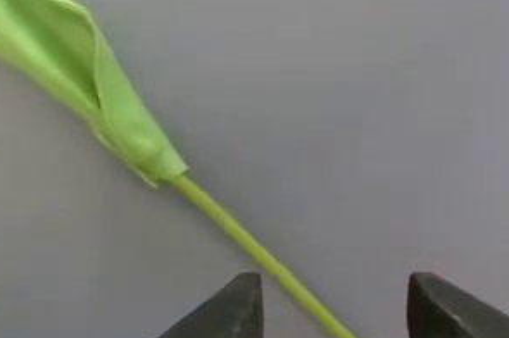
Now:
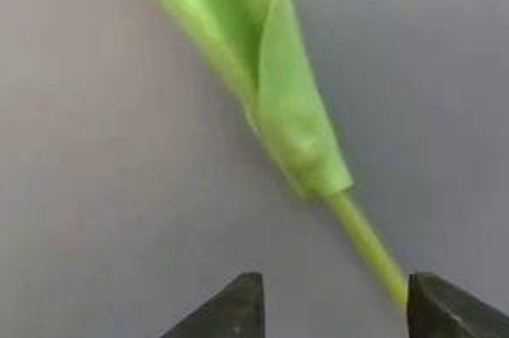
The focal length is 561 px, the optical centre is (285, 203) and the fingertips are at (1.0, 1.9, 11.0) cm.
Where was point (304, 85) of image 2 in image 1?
[132, 100]
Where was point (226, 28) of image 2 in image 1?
[65, 70]
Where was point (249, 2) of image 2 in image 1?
[79, 53]
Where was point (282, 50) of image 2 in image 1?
[110, 79]
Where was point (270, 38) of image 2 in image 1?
[100, 72]
